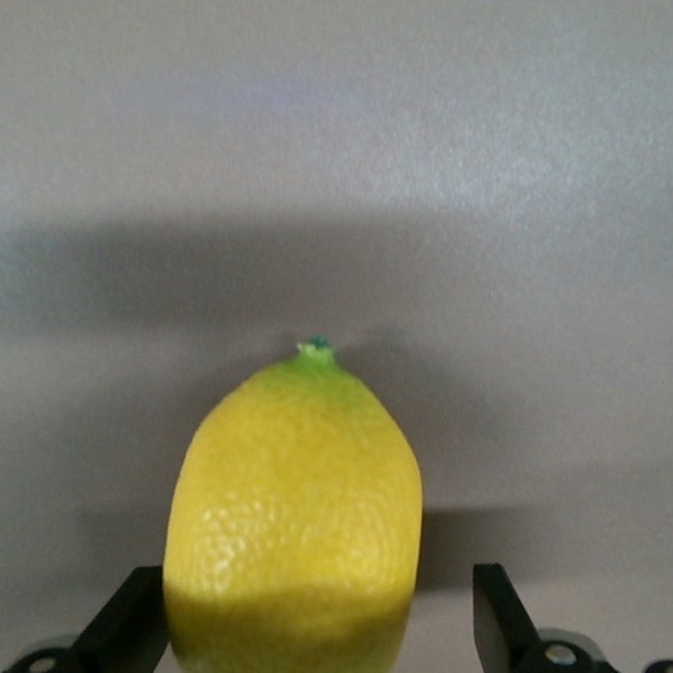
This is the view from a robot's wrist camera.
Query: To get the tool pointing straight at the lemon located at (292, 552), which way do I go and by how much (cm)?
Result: 0.3 centimeters left / 2.9 centimeters up
